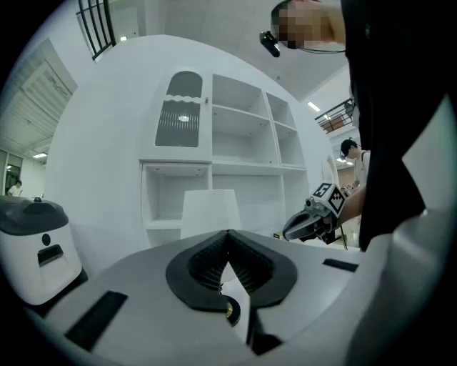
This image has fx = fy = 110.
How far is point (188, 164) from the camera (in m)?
0.417
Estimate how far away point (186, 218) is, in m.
0.207
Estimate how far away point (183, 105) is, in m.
0.420
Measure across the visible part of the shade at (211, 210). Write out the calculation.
Real size ≈ 11.7 cm
Edges: (182, 215), (237, 206)
Size in pixels = sqrt((237 - 182)^2 + (215 - 206)^2) = 56 px
